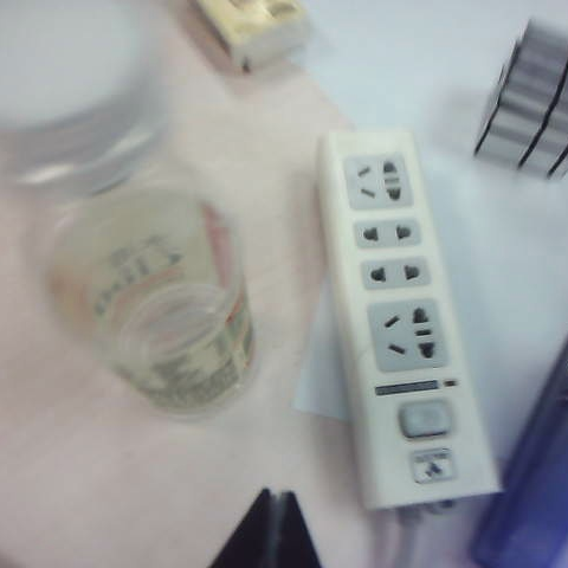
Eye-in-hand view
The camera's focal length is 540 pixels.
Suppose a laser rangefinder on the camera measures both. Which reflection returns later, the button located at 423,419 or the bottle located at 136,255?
The button
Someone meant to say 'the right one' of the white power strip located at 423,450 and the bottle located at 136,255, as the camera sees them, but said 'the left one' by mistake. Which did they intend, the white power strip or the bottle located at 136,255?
The white power strip
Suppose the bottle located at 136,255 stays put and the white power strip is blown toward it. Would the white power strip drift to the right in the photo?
No
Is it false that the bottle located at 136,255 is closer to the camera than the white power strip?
No
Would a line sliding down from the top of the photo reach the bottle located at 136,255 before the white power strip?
Yes
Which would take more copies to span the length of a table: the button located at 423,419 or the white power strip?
The button
